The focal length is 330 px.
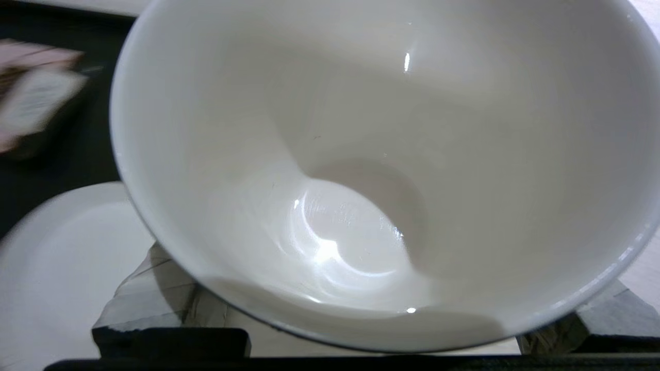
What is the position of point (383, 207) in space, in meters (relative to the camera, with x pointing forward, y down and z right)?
(0.133, 0.009, 0.020)

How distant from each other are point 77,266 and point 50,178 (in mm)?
74

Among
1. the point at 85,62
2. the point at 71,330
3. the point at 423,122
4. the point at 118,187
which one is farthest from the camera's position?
the point at 85,62

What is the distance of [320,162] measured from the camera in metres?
0.14

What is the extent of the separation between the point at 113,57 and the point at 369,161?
234 mm

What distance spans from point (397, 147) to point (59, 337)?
7.53 inches

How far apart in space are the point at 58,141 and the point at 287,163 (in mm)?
199

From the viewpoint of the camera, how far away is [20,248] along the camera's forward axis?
182 mm

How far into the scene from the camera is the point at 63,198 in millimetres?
194

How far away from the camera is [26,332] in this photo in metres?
0.17

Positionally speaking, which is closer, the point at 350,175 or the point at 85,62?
the point at 350,175

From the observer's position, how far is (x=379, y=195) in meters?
0.13

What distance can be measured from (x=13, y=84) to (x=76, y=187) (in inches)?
3.87

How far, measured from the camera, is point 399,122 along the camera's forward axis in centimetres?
12.5

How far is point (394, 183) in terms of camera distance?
0.13m

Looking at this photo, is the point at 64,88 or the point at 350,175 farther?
the point at 64,88

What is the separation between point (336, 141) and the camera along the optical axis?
132mm

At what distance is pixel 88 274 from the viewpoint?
0.18 m

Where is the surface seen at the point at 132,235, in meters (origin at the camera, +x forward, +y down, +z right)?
(0.189, 0.028, -0.115)

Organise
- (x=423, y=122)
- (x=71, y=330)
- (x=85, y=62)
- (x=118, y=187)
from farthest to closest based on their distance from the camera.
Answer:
1. (x=85, y=62)
2. (x=118, y=187)
3. (x=71, y=330)
4. (x=423, y=122)

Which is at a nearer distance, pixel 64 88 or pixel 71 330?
pixel 71 330

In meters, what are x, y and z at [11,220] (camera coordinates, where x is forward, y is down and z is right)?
(0.206, 0.022, -0.202)
